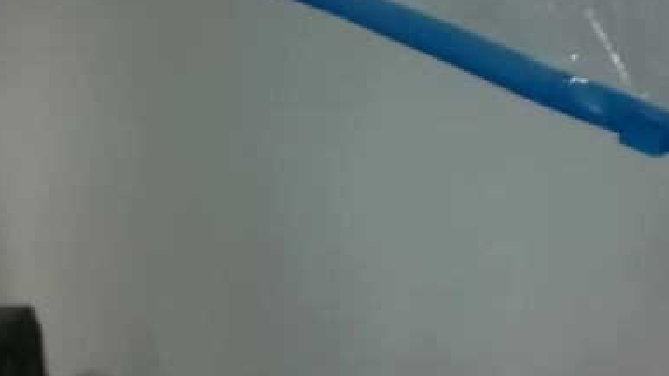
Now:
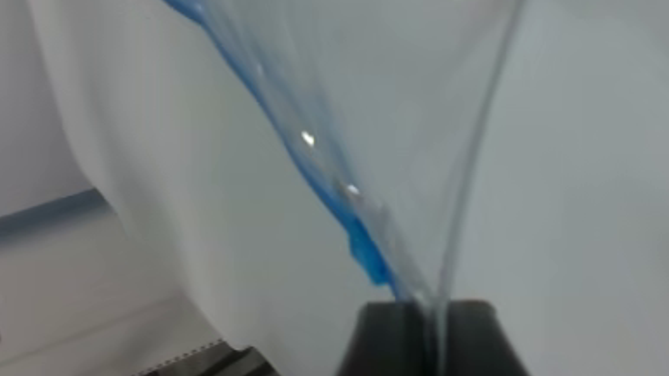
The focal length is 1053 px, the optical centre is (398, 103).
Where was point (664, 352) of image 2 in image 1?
[667, 294]
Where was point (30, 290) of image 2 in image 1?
out of view
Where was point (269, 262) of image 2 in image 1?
[164, 279]
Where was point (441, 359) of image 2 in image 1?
on the gripper
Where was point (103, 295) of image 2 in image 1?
out of view
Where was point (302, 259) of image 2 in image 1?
[221, 269]
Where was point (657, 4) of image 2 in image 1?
out of view
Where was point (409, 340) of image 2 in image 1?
on the gripper
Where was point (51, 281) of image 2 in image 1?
out of view
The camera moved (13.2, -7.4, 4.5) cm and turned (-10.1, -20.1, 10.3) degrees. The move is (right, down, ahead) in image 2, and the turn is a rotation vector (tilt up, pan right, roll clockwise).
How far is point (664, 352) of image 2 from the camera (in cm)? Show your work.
Match in image 1: (667, 294)
Lens distortion: small
With the camera's turn undone = (667, 294) rotated by (10.1, 20.1, -10.3) degrees = (1131, 26)
Disparity in x = 1131 − 664 = 467 px
Pixels from centre = 1131 − 398 = 733 px
Depth = (focal length × move right − pixels from centre × move ahead) / disparity = (1053 × 13.2 − 733 × 4.5) / 467 = (13899.6 − 3298.5) / 467 = 10601.1 / 467 = 22.7 cm
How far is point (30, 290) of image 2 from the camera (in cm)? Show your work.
Match in image 1: out of view, so can't triangulate
Depth by eye ≈ 142.7 cm
